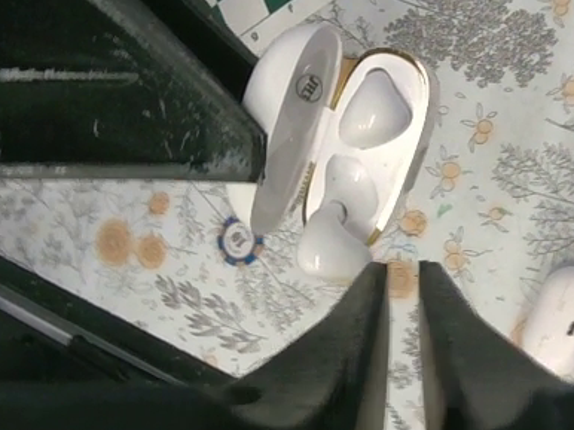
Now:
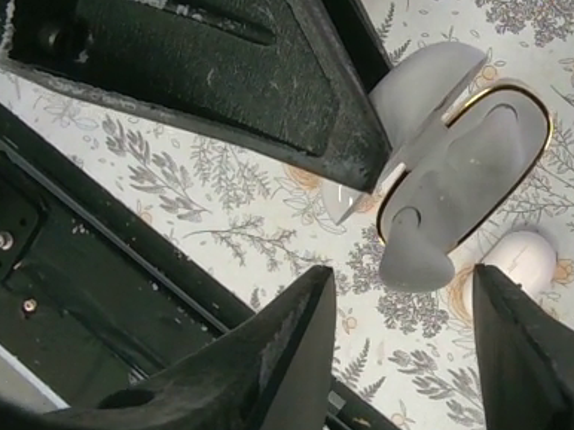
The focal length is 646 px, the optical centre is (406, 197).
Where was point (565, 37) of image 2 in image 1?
[545, 70]
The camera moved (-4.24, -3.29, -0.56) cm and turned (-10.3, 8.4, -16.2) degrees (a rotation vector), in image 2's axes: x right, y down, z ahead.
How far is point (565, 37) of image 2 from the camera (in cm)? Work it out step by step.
Match in image 1: (545, 70)
Lens distortion: small
With the camera's turn undone = (545, 70) rotated by (10.3, -8.4, 16.2) degrees = (500, -18)
Disparity in x = 500 - 565 = -65 px
Pixels from centre = 500 - 406 = 94 px
Depth = (focal length × move right - pixels from centre × move ahead) / disparity = (646 × (-4.24) - 94 × (-0.56)) / (-65) = (-2739.04 - (-52.64)) / (-65) = -2686.4 / (-65) = 41.3 cm
